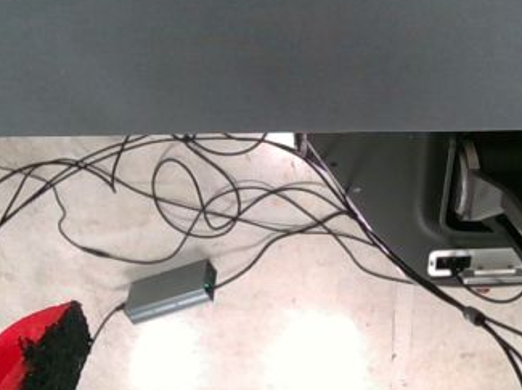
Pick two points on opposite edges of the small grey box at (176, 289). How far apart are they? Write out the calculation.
Real size: about 22.1 cm
Opposite edges: (125, 305), (216, 277)
Apparent size = sqrt((216 - 125)^2 + (305 - 277)^2) = 95 px
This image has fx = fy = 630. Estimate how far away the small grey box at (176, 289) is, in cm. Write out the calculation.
Distance = focal length * real size / apparent size = 630 * 22.1 / 95 = 146.6 cm
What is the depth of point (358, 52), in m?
0.23
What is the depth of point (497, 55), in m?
0.23
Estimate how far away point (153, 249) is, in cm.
144.2
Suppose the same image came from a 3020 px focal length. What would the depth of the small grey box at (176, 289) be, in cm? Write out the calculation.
Distance = focal length * real size / apparent size = 3020 * 22.1 / 95 = 702.5 cm
